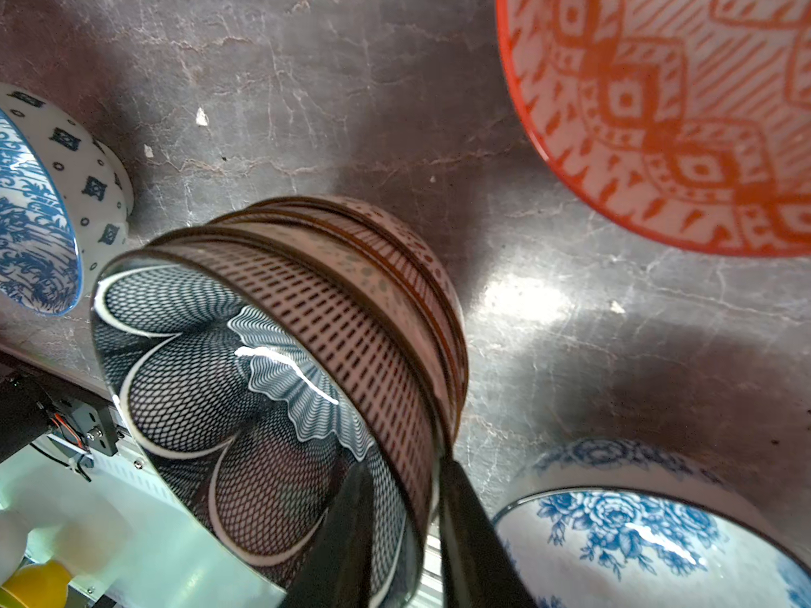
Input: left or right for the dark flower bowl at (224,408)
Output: Left.
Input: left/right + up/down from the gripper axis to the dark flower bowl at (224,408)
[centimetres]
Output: 7.2 cm to the left and 2.2 cm down.
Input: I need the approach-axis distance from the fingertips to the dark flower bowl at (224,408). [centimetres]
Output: 4.6 cm.
